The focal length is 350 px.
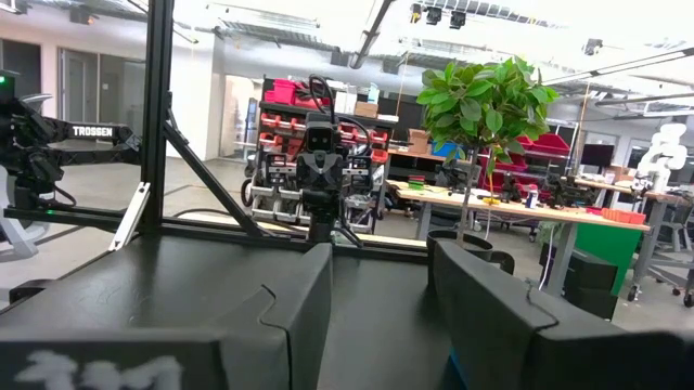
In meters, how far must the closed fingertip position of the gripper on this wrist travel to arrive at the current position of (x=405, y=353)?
0.388

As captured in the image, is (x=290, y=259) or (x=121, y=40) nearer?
(x=290, y=259)

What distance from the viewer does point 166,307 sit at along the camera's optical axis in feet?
1.531

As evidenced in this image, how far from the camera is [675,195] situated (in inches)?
117.60

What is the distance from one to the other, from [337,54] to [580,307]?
4.352m

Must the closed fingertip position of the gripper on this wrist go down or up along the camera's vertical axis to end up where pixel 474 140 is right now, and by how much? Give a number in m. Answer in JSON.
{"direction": "up", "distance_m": 0.108}

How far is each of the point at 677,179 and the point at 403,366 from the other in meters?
3.895

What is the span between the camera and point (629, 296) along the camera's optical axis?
305.6cm

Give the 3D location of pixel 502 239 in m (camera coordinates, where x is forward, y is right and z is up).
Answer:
(4.246, 1.865, -0.518)

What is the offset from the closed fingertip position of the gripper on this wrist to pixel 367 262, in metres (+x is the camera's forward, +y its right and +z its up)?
(0.634, 0.028, -0.120)

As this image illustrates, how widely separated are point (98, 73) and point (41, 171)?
212.33 inches

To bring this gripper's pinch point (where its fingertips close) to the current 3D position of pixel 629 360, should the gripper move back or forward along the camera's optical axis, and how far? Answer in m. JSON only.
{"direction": "back", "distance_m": 0.068}

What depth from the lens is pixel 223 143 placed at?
207.77 inches

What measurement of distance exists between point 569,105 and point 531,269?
2834 mm

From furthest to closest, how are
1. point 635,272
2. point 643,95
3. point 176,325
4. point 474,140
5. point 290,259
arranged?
1. point 643,95
2. point 635,272
3. point 290,259
4. point 474,140
5. point 176,325

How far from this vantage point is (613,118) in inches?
186.11

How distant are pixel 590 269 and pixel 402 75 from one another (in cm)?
355.3

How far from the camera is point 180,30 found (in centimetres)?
494.6

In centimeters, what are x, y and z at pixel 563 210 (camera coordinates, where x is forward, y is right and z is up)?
(251.6, 154.7, -9.7)

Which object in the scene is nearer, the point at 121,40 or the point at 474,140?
the point at 474,140

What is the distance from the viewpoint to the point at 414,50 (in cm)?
494.6

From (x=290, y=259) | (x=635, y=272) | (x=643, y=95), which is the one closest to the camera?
(x=290, y=259)

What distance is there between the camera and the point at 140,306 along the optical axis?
46.0cm

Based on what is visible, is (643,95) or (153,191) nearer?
(153,191)

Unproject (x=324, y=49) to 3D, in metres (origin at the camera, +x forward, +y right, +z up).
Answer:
(5.214, -0.356, 2.202)

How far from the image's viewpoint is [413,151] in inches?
164.42

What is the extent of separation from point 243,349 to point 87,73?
632.0cm
